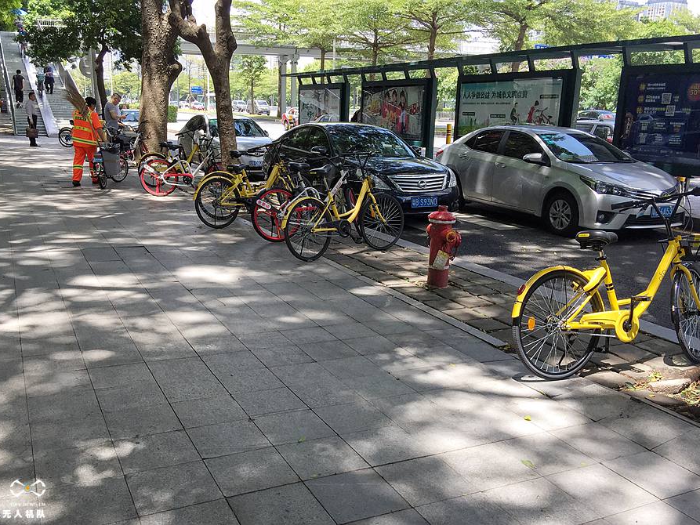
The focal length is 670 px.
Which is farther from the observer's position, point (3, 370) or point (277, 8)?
point (277, 8)

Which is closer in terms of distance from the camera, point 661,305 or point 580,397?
point 580,397

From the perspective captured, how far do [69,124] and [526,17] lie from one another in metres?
23.6

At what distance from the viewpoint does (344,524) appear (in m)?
3.02

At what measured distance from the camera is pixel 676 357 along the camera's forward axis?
5217 mm

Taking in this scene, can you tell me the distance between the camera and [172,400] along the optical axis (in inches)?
163

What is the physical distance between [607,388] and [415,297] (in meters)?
2.34

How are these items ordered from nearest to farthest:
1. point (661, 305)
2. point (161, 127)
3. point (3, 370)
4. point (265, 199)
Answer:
point (3, 370)
point (661, 305)
point (265, 199)
point (161, 127)

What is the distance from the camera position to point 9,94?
3262 cm

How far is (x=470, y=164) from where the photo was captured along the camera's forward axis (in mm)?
11556

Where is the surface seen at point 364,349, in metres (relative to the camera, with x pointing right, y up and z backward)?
(0.11, -0.67, -5.19)

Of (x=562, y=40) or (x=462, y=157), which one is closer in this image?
(x=462, y=157)

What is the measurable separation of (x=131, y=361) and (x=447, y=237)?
3322 mm

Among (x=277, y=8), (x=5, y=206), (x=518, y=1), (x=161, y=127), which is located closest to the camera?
(x=5, y=206)

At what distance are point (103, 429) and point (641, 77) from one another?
11639mm

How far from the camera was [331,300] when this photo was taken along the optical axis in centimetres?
643

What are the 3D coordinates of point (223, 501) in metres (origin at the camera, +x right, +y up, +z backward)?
(-0.59, -1.12, -3.14)

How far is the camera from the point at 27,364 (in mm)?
4563

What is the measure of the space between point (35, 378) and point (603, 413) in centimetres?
366

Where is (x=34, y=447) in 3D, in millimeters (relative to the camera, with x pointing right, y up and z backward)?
(-1664, -975, -3508)

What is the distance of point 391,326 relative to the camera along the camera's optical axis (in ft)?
18.9

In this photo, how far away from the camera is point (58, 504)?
304cm

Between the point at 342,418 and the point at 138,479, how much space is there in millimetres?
1257
